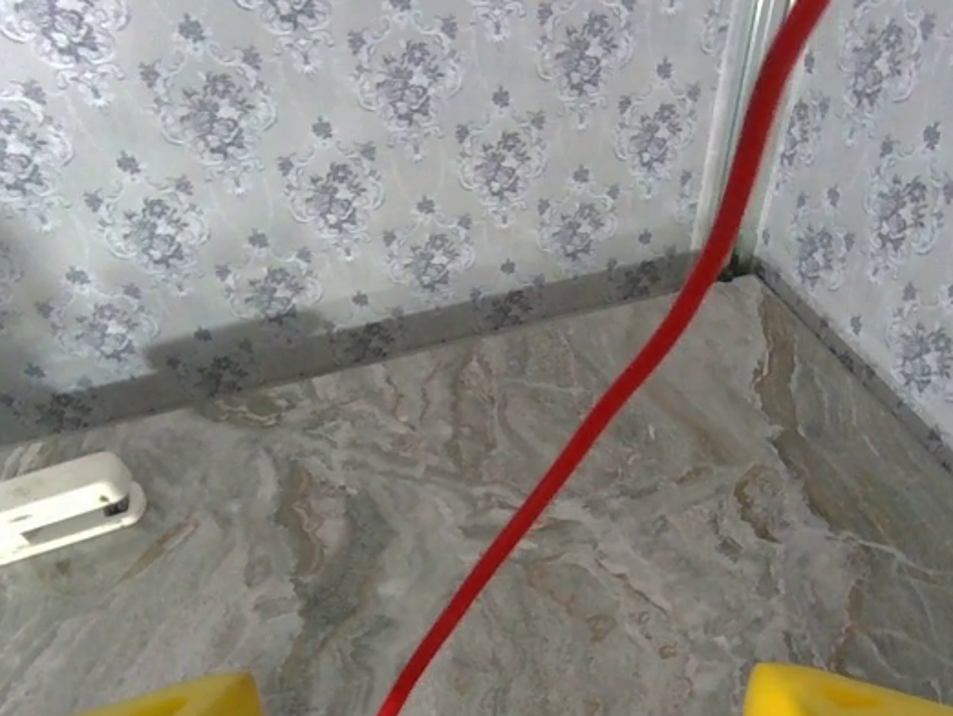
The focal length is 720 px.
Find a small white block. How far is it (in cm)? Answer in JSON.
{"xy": [30, 513], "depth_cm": 38.2}
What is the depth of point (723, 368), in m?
0.48
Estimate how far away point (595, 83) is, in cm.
47.4
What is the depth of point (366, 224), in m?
0.50
